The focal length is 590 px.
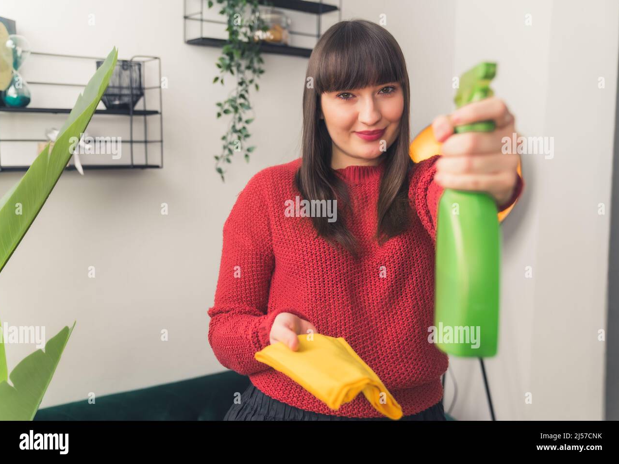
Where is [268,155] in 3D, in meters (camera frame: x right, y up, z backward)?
(-0.13, 0.24, -1.84)

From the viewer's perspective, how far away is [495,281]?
19.3 inches

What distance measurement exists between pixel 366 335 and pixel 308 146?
33cm

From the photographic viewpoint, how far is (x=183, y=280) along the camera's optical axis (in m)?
1.73

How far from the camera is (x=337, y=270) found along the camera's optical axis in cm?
94

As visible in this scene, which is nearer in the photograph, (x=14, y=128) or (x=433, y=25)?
(x=14, y=128)

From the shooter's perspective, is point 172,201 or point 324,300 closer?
point 324,300

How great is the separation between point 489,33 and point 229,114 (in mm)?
861

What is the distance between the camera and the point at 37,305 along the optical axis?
4.82 ft

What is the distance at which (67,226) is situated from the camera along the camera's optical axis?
1.50m

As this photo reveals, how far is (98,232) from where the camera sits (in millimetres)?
1549

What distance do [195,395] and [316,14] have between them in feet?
4.10

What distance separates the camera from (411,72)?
2038mm

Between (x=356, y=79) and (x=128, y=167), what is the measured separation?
0.85 meters

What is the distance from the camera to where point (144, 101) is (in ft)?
5.20

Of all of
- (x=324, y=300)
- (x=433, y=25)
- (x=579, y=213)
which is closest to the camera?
(x=324, y=300)

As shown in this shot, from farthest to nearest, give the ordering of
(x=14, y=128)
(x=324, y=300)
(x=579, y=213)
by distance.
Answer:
(x=579, y=213) > (x=14, y=128) > (x=324, y=300)

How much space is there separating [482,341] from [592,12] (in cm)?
144

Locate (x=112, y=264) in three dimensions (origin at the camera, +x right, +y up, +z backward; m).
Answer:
(-0.53, -0.09, -1.59)

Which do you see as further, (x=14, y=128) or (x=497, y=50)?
(x=497, y=50)

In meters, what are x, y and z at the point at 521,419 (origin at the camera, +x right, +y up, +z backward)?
(0.62, -0.55, -1.74)

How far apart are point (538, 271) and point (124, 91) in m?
1.22

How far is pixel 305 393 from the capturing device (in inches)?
37.1
